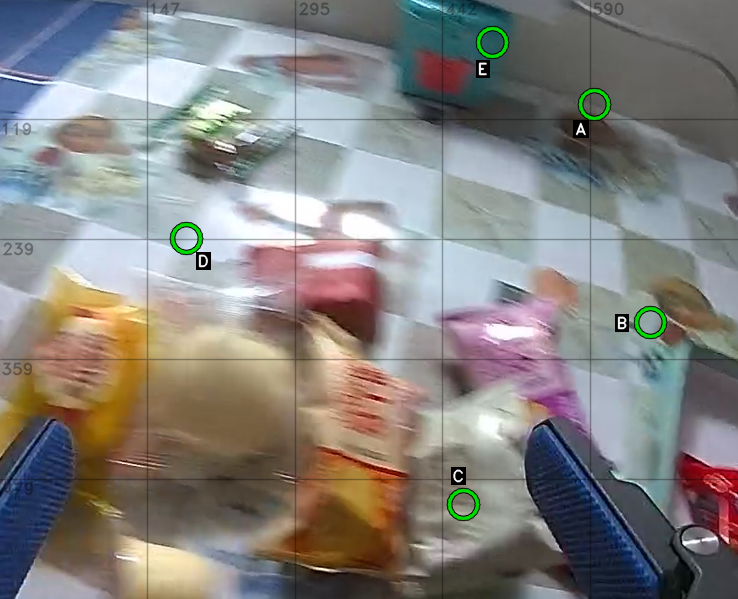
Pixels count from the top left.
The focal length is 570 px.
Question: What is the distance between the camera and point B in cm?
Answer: 32.4 centimeters

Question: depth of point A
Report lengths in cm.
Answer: 45.6 centimeters

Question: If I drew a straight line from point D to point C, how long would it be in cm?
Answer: 20.9 centimeters

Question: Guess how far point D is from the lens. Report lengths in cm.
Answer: 31.2 centimeters

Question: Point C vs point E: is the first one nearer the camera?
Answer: yes

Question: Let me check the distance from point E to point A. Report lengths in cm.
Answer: 14.5 centimeters

